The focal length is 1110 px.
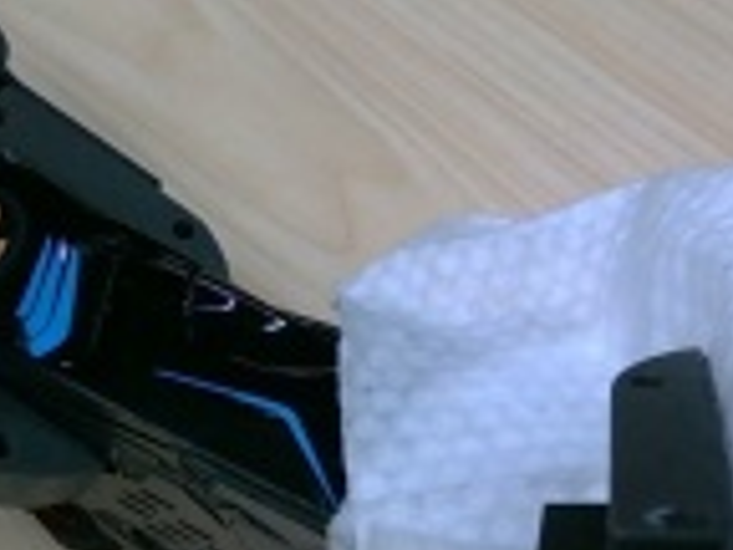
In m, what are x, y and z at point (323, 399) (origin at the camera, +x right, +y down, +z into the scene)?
(-0.004, 0.014, 0.127)

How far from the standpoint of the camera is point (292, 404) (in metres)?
0.131

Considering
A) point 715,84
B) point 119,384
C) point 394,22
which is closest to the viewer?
point 119,384

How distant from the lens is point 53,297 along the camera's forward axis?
147 mm

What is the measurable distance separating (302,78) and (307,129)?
0.060 ft

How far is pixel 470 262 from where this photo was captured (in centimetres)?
12.3

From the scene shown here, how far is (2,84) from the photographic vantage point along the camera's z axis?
6.50 inches

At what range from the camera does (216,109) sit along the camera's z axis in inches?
10.53

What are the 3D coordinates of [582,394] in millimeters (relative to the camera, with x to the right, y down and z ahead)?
(22, 12, 111)

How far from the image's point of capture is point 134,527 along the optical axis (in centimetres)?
17.0

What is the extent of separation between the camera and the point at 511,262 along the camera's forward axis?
0.121 metres

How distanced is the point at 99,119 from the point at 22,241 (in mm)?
123

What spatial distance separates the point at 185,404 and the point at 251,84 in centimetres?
14.7

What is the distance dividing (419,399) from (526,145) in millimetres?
144

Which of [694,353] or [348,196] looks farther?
[348,196]

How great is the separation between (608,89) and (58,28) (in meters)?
0.134

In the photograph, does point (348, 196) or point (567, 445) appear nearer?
point (567, 445)

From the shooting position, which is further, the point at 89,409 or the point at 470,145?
the point at 470,145

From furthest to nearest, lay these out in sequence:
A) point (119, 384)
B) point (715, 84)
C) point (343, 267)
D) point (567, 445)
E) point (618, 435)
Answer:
point (715, 84), point (343, 267), point (119, 384), point (567, 445), point (618, 435)

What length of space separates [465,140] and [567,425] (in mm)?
150

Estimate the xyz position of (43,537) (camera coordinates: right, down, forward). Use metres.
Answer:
(-0.052, 0.044, 0.197)

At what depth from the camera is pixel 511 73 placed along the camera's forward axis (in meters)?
0.265

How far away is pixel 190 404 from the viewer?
0.455 feet
